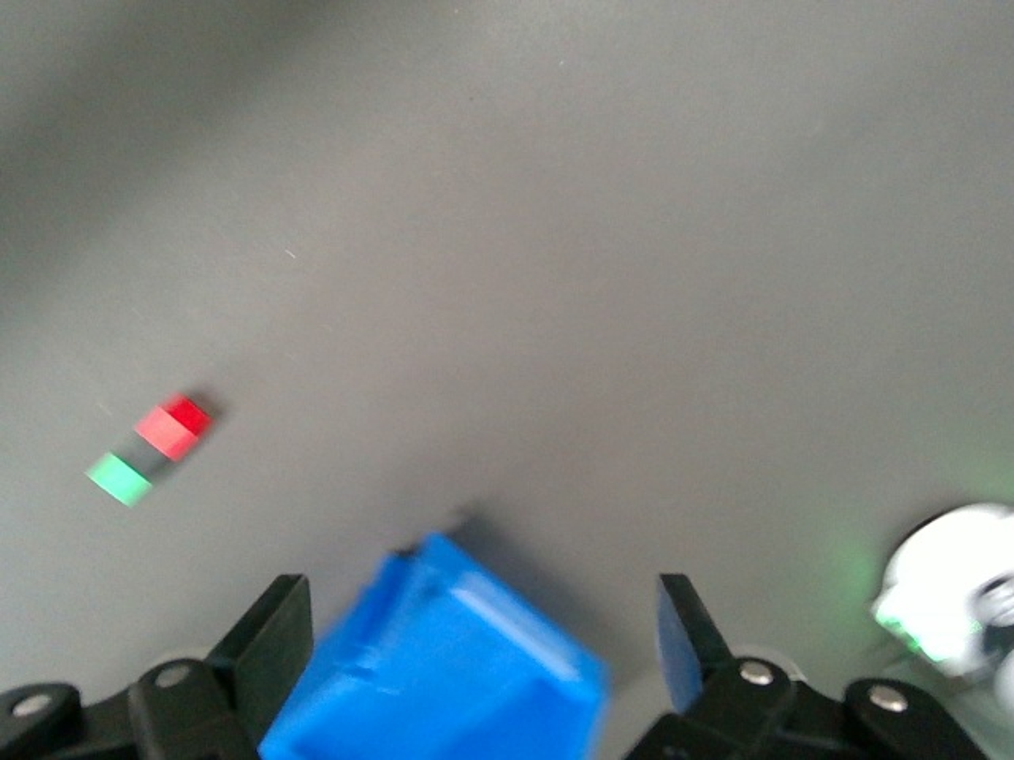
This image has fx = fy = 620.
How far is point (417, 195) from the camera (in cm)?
51.1
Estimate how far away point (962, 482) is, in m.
0.644
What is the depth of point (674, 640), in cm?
13.2
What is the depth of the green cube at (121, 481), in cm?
58.5
